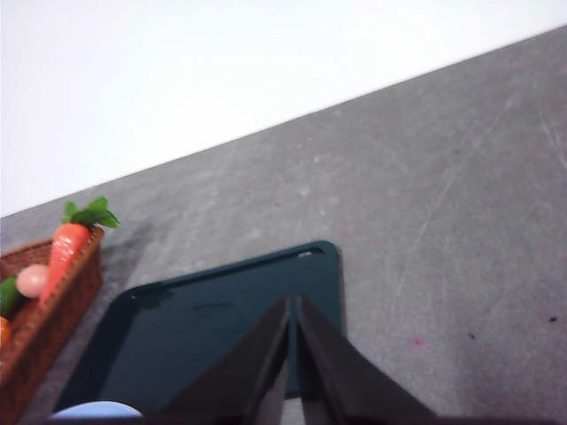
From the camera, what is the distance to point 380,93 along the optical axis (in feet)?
2.293

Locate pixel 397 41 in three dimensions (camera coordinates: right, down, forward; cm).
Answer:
(17.8, -28.5, 67.0)

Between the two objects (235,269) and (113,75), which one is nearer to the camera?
(235,269)

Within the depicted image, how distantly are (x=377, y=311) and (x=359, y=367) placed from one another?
255 millimetres

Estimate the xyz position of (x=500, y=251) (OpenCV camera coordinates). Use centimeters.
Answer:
(17.0, 3.3, 32.5)

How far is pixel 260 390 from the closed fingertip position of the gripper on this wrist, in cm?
5.0

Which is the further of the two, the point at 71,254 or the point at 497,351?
the point at 71,254

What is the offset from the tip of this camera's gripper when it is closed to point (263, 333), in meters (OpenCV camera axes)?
(-0.007, -0.001, -0.028)

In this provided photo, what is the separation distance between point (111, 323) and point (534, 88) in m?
0.586

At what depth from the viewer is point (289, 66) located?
708 mm

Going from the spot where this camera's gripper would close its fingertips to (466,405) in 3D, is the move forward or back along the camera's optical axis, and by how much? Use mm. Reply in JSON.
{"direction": "forward", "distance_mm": 118}

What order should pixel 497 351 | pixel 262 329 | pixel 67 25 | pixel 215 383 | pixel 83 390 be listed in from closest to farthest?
pixel 215 383 → pixel 262 329 → pixel 497 351 → pixel 83 390 → pixel 67 25

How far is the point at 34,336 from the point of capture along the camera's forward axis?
0.377m

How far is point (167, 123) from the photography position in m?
0.789

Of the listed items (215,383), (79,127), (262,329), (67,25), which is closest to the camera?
(215,383)

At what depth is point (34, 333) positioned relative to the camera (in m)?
0.378

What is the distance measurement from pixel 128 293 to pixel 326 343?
1.420 feet

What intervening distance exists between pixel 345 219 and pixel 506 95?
0.952 feet

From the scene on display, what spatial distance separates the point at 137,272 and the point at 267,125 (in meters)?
0.389

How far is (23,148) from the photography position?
2.751ft

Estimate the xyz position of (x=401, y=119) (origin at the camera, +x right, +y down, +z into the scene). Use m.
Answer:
(0.163, -0.134, 0.587)

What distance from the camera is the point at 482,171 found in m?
0.419

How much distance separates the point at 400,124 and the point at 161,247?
37.8cm

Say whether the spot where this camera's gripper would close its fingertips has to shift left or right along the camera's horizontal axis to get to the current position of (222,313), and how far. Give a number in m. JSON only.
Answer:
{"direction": "left", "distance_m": 0.065}

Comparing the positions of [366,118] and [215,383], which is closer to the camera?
[215,383]

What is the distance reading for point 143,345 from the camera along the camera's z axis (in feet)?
1.263

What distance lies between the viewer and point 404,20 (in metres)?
0.653
